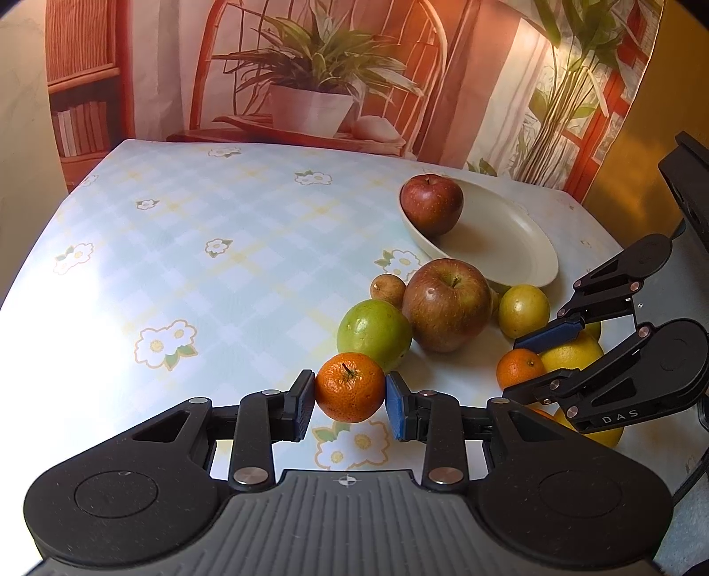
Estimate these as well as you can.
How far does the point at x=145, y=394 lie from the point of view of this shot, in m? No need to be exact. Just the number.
0.17
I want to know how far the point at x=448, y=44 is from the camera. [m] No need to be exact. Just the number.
0.41
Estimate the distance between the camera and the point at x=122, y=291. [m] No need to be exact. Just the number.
0.22
